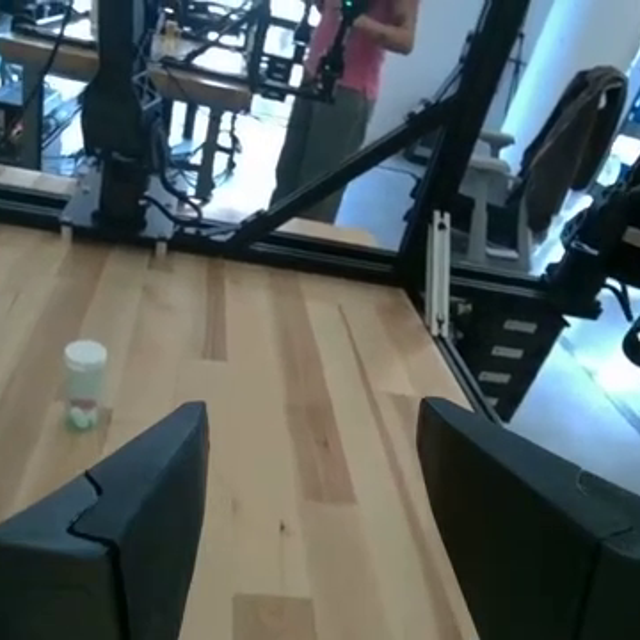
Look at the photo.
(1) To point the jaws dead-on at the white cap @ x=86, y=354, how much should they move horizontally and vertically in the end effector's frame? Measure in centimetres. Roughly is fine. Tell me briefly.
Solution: The gripper should go 13 centimetres left and 9 centimetres down.
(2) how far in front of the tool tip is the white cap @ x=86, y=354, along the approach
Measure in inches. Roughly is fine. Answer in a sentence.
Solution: Measured along the approach axis, the fingertips are short of the white cap @ x=86, y=354 by 10 inches.
